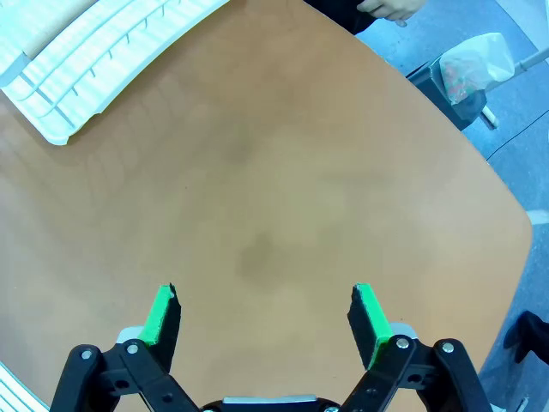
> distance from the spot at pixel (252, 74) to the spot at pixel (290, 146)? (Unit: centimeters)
~9.3 cm
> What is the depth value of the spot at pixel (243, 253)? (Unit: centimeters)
The depth is 29.6 cm.
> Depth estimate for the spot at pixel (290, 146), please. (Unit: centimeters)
Looks like 31.8 cm.
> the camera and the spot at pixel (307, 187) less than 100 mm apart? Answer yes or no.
no
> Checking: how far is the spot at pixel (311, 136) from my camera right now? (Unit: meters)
0.325 m, roughly.
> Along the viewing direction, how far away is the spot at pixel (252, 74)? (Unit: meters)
The spot at pixel (252, 74) sits about 0.321 m away.
